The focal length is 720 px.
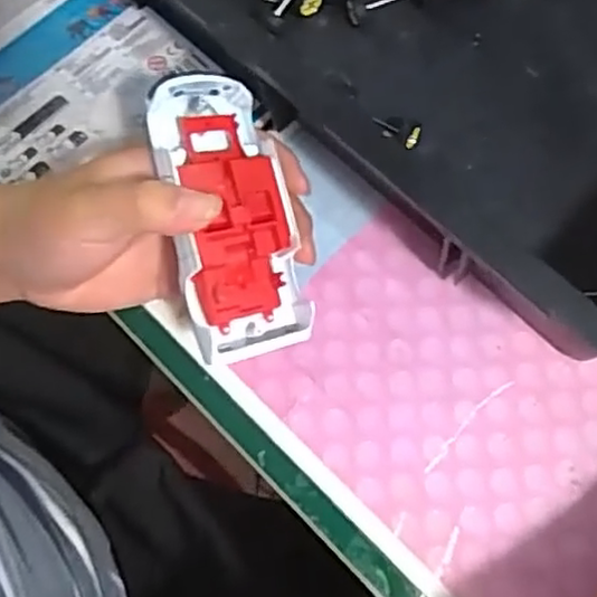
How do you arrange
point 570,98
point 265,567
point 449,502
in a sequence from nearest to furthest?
point 449,502
point 570,98
point 265,567

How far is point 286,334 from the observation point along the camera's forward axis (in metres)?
0.340

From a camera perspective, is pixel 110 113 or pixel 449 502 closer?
pixel 449 502

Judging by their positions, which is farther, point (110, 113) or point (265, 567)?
point (265, 567)

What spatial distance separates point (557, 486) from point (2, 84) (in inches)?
14.81

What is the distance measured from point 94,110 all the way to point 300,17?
133 millimetres

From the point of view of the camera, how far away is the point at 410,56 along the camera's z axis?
41.0 cm

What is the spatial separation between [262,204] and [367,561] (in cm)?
17.3

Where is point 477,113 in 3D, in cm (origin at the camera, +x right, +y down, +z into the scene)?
(10.4, -10.6, 39.3)

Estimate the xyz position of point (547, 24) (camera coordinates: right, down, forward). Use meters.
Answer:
(0.153, -0.168, 0.408)

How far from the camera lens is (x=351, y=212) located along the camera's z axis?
15.61 inches

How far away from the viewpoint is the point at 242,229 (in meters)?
0.331

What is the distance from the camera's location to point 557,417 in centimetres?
36.1

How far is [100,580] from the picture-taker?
417 mm

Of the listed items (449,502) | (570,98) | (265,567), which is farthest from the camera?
(265,567)

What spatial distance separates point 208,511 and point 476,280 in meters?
0.237

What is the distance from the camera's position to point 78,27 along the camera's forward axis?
1.444ft

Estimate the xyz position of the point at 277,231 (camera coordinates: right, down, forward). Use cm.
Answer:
(-0.8, -3.3, 33.9)

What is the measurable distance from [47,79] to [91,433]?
230 mm

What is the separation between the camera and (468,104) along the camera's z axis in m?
0.395

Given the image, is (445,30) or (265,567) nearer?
(445,30)

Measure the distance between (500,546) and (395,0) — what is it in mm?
302

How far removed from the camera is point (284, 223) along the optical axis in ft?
1.113
